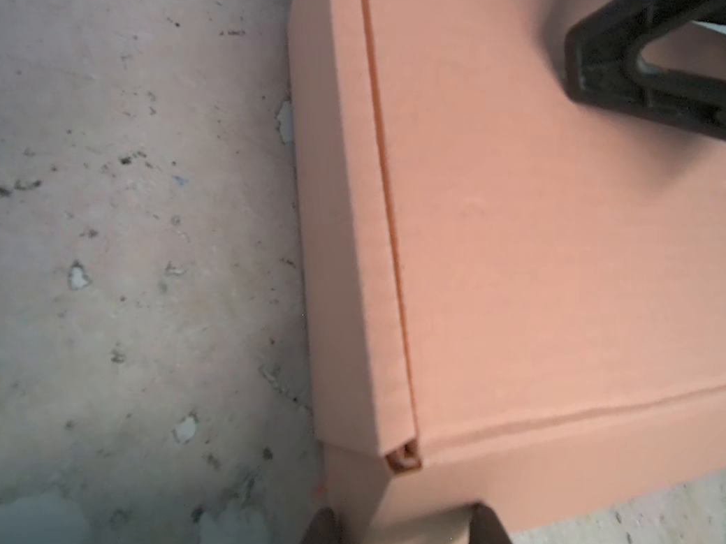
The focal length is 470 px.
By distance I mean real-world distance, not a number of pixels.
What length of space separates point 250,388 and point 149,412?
0.065 ft

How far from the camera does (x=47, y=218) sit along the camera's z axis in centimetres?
10.2

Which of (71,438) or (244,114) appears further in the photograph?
(244,114)

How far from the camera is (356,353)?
84 mm

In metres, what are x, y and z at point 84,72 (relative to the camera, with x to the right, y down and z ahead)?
(-0.062, -0.042, 0.111)

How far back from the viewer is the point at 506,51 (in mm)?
105

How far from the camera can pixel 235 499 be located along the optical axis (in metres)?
0.10

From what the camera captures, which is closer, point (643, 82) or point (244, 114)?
point (643, 82)

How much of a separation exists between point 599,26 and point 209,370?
0.359 ft

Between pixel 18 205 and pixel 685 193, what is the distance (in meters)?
0.15

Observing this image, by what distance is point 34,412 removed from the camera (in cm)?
9.5

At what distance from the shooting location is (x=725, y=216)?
4.57 inches

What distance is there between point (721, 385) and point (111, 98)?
0.501 feet

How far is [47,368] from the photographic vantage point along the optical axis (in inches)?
3.82

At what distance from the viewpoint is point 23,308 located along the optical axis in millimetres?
98

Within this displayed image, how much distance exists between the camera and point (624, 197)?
10.6cm

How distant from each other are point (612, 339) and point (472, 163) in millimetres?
45

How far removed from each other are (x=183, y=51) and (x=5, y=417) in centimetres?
8.4

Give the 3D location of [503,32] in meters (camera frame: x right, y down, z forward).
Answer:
(0.033, -0.052, 0.106)

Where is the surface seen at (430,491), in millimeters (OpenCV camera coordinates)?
(12, 36, 82)

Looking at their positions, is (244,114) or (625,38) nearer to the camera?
(625,38)
